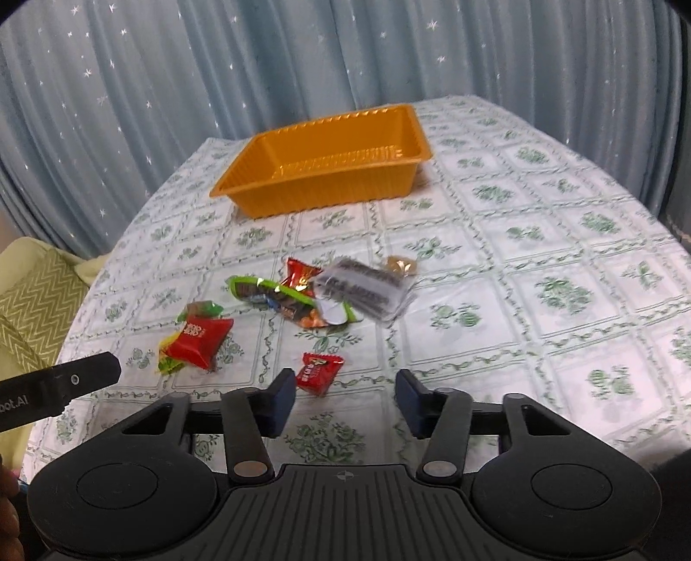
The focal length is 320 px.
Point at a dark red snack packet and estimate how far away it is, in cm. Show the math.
Pixel: (320, 369)
Edge pixels: (303, 364), (333, 379)
Size in pixels = sqrt((333 - 303)^2 + (379 - 364)^2) = 34 px
Actual size: about 2.5 cm
Depth = focal length * actual size / size in pixels = 320 * 2.5 / 34 = 23.5 cm
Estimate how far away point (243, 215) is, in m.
0.438
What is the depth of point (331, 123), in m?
0.470
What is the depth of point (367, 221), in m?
0.358
